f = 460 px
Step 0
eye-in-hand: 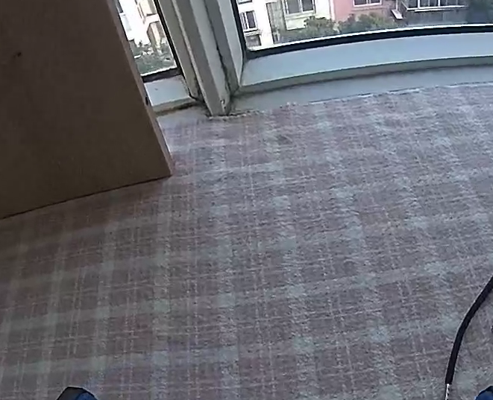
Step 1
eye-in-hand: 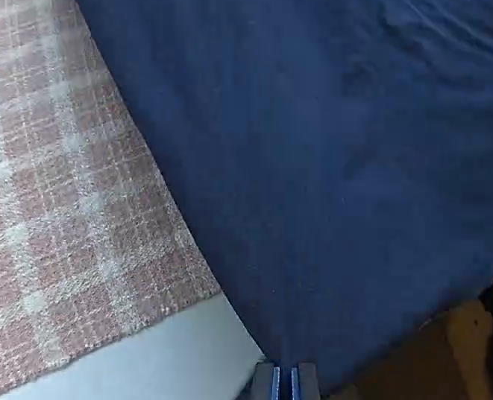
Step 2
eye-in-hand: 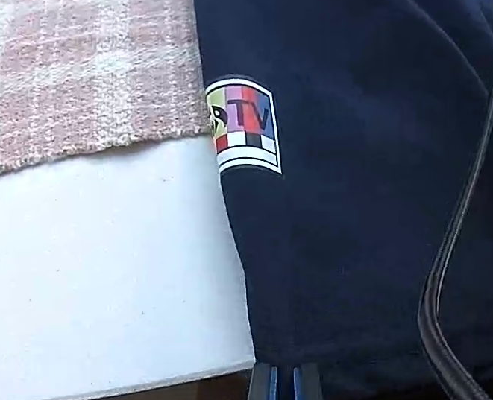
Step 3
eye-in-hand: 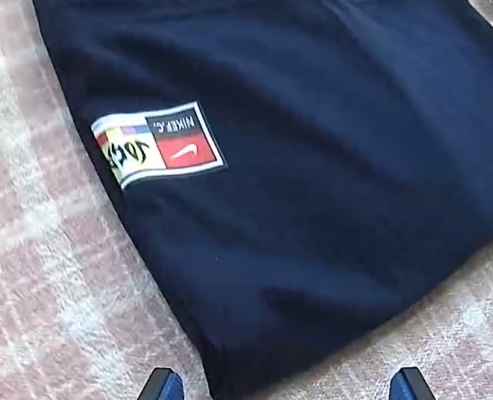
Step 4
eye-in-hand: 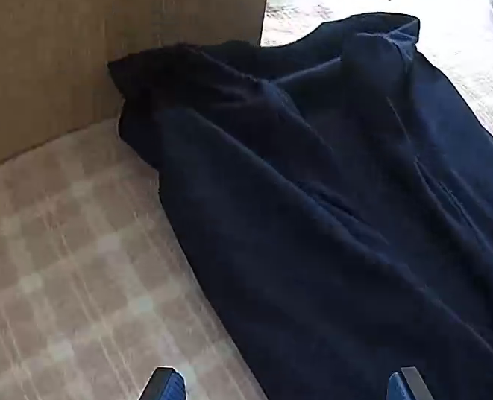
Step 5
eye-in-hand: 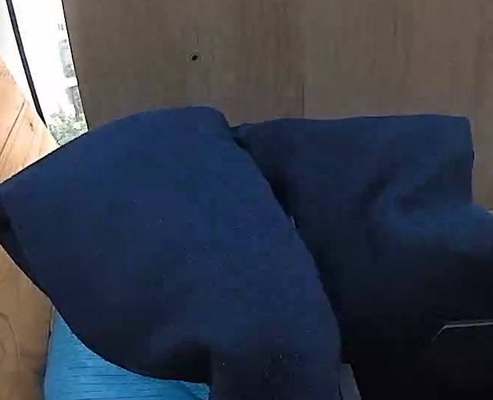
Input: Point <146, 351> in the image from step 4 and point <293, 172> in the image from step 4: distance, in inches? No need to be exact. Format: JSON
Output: {"answer_in": 5}
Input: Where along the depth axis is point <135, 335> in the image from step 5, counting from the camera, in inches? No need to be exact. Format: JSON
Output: {"answer_in": 4}
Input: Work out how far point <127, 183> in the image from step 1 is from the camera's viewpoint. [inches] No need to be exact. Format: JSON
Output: {"answer_in": 11}
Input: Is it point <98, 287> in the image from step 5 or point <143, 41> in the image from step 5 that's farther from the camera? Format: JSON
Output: {"answer": "point <143, 41> in the image from step 5"}
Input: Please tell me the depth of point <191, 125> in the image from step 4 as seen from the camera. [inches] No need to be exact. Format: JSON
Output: {"answer_in": 9}
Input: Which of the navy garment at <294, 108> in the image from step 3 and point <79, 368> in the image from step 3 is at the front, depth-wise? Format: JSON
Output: {"answer": "point <79, 368> in the image from step 3"}
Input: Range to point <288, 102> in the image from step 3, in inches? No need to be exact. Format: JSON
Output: {"answer_in": 8}
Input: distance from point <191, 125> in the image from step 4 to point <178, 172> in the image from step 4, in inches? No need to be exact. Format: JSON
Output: {"answer_in": 1}
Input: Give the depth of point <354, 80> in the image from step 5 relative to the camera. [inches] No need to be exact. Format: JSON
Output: {"answer_in": 15}
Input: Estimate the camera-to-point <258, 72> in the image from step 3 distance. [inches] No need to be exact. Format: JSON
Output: {"answer_in": 8}
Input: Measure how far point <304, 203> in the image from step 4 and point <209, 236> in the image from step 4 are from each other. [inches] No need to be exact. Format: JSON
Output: {"answer_in": 2}
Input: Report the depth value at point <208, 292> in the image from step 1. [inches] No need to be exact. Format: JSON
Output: {"answer_in": 10}
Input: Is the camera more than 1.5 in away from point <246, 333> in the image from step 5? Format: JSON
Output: {"answer": true}
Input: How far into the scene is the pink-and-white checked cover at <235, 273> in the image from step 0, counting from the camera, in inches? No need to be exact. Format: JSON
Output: {"answer_in": 13}
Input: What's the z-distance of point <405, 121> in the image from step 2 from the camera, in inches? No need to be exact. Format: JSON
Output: {"answer_in": 6}
